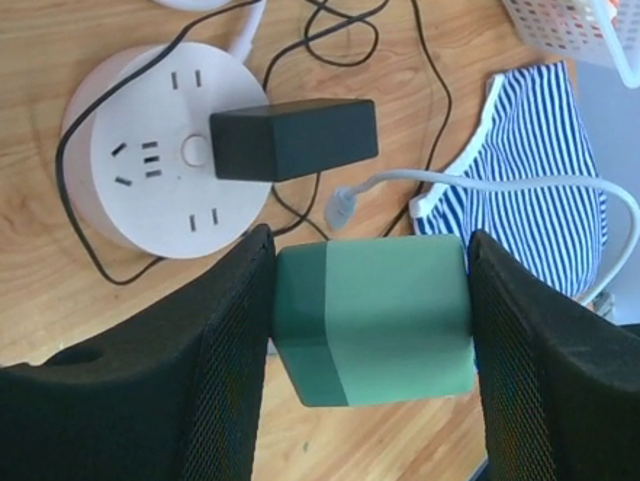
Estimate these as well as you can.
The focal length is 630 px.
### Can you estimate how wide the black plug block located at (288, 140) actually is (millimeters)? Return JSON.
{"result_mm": 34}

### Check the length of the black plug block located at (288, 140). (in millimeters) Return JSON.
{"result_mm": 79}

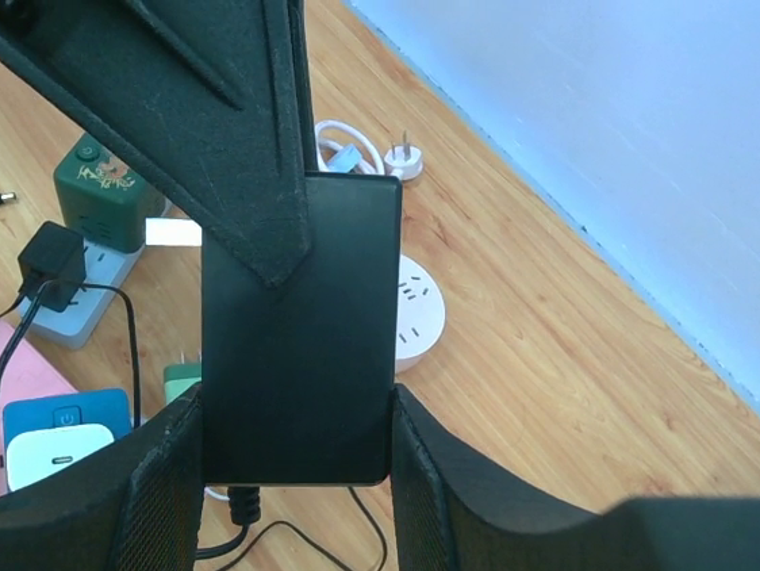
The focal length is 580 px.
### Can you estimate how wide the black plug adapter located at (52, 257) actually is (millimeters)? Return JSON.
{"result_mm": 41}

